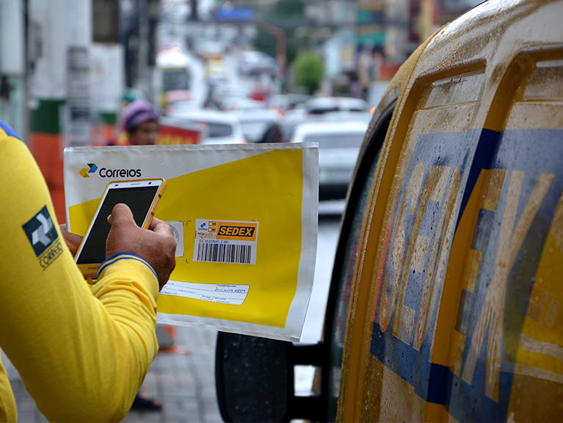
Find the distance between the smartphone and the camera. 1.42 meters.
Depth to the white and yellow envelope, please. 1.46 meters.
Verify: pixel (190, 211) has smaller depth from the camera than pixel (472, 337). No.
